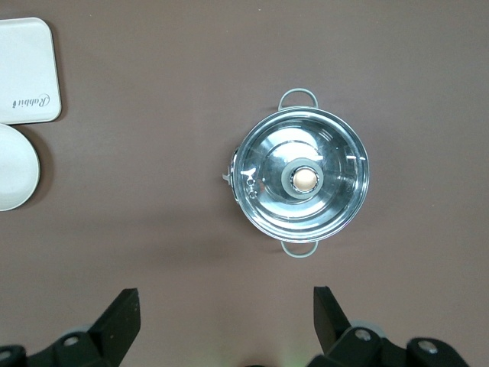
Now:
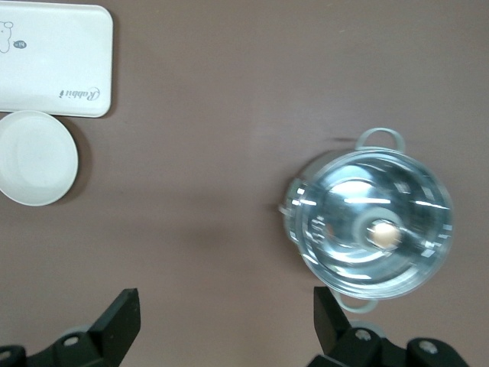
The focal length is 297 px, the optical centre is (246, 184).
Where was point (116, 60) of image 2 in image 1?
[60, 66]
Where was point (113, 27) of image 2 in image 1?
[52, 36]
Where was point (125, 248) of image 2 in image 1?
[96, 237]
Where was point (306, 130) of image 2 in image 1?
[242, 104]
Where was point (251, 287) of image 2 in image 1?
[215, 255]
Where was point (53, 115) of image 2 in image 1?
[10, 125]
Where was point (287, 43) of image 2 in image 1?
[212, 28]
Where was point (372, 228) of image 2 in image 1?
[295, 176]
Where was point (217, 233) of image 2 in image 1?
[176, 211]
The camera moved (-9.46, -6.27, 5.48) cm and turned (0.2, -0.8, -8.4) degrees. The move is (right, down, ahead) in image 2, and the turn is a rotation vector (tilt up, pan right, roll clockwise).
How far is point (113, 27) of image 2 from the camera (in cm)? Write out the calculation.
In image 1: (52, 36)
Lens distortion: small
Without the rotation = (52, 36) rotated by (-0.2, 0.8, 8.4) degrees = (81, 12)
Parallax in x = 81 - 113 = -32 px
Pixels from centre = 81 - 246 = -165 px
Depth = (focal length × move right - pixels from centre × move ahead) / parallax = (297 × (-9.46) - (-165) × 5.48) / (-32) = (-2809.62 - (-904.2)) / (-32) = -1905.42 / (-32) = 59.5 cm
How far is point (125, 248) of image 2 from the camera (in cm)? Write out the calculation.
In image 1: (96, 237)
Lens distortion: small
Without the rotation = (96, 237) rotated by (-0.2, 0.8, 8.4) degrees = (95, 216)
Parallax in y = 216 - 248 = -32 px
Pixels from centre = 216 - 184 = 32 px
Depth = (focal length × move down - pixels from centre × move ahead) / parallax = (297 × (-6.27) - 32 × 5.48) / (-32) = (-1862.19 - 175.36) / (-32) = -2037.55 / (-32) = 63.7 cm
